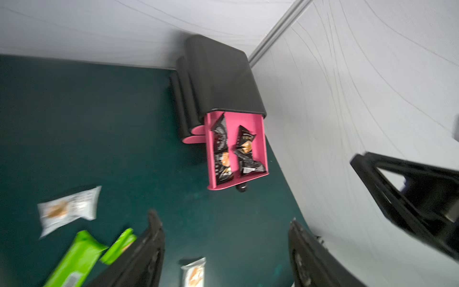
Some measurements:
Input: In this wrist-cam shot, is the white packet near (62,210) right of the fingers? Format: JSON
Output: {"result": false}
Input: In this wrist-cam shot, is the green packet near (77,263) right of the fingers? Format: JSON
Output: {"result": false}
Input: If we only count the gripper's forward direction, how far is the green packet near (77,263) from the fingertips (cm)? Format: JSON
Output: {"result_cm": 8.3}
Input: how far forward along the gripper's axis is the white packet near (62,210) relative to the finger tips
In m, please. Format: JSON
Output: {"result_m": 0.125}
